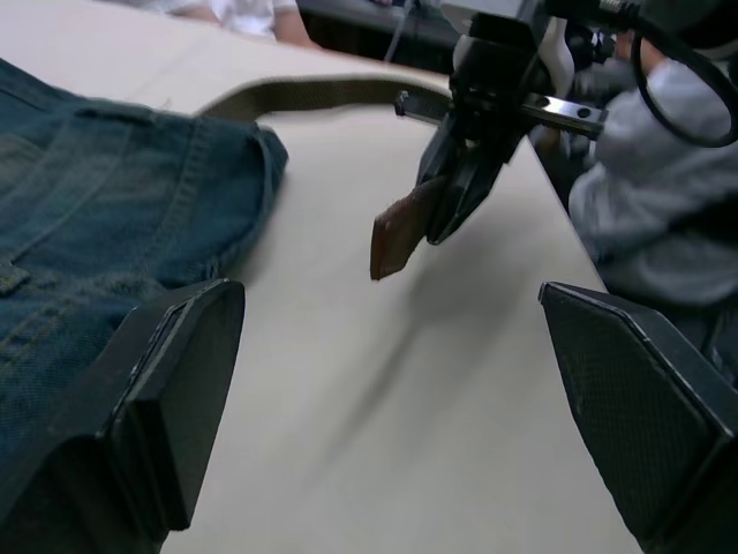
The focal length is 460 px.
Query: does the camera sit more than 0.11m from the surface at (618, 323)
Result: No.
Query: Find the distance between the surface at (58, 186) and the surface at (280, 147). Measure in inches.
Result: 6.3in.
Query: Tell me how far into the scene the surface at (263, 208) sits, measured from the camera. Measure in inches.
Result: 12.2in.
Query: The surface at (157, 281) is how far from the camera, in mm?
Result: 256mm.
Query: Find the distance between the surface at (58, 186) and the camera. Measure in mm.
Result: 315mm.
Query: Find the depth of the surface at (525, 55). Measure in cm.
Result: 22.2cm.
